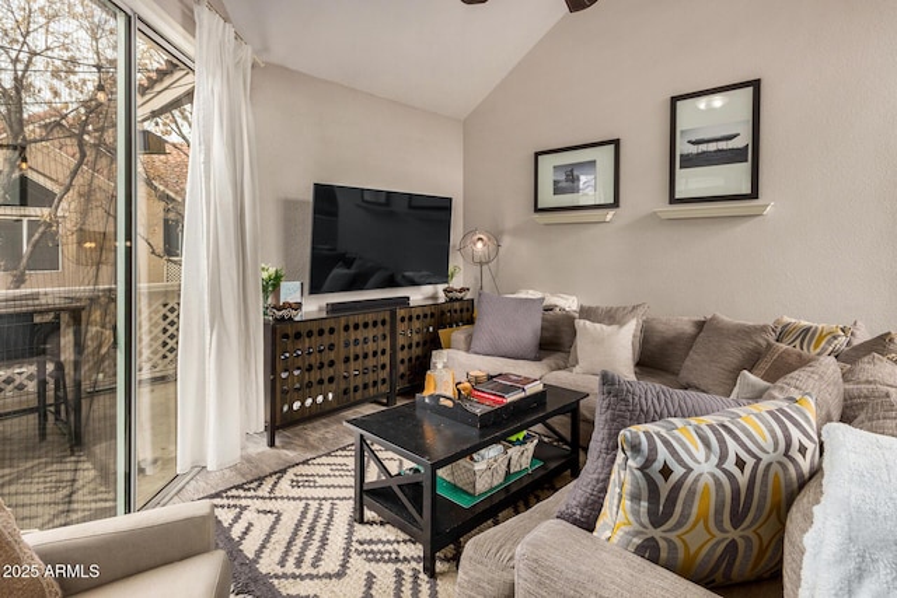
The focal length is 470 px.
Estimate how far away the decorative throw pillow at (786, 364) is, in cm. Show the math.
Endpoints: (749, 370), (816, 356)
Physical size ≈ 30.8 cm
Size in the image = √((816 − 749)² + (370 − 356)²) = 68 px
Depth = focal length × physical size ÷ size in the image = 470 × 30.8 ÷ 68 = 212.9 cm
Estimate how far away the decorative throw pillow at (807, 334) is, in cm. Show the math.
Endpoints: (773, 329), (851, 340)
Physical size ≈ 39.0 cm
Size in the image = √((851 − 773)² + (340 − 329)²) = 79 px
Depth = focal length × physical size ÷ size in the image = 470 × 39.0 ÷ 79 = 232.0 cm
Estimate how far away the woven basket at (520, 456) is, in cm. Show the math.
Endpoints: (527, 433), (527, 470)
Physical size ≈ 17.0 cm
Size in the image = 470 − 433 = 37 px
Depth = focal length × physical size ÷ size in the image = 470 × 17.0 ÷ 37 = 215.9 cm
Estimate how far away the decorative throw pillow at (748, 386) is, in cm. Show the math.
Endpoints: (738, 375), (767, 391)
Physical size ≈ 10.3 cm
Size in the image = √((767 − 738)² + (391 − 375)²) = 33 px
Depth = focal length × physical size ÷ size in the image = 470 × 10.3 ÷ 33 = 146.7 cm
